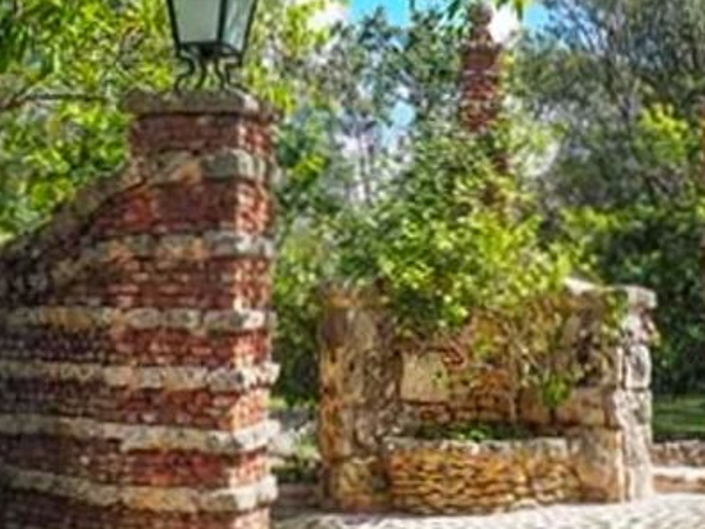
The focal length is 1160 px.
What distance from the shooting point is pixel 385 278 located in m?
11.1

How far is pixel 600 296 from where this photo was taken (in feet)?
36.0

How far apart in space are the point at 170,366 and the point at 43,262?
123 cm

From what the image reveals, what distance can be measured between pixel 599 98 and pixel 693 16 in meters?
2.96

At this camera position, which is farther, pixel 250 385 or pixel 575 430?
pixel 575 430

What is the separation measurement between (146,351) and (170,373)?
8.2 inches

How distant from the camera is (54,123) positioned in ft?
41.5

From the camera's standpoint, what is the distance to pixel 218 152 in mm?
6436

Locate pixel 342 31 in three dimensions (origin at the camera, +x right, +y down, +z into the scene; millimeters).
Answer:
(-187, -4381, 21545)

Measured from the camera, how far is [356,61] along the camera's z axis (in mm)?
22416

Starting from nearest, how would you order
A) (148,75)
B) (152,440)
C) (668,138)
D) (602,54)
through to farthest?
1. (152,440)
2. (148,75)
3. (668,138)
4. (602,54)

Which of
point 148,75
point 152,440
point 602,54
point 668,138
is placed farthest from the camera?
point 602,54

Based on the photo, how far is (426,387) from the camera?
1144 cm

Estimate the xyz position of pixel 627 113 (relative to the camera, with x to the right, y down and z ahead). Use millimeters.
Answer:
(6017, -3305, 24841)

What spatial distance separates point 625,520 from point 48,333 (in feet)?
17.2

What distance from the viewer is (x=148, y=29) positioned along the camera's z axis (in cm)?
999

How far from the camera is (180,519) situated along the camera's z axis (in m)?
6.50

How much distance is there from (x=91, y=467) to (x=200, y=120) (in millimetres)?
2082

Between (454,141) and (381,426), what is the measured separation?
2.99m

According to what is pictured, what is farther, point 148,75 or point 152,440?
point 148,75

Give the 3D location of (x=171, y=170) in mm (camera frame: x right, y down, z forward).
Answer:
(-1005, -529, 6498)

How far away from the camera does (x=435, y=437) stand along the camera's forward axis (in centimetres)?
1104

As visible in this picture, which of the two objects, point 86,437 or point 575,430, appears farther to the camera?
point 575,430
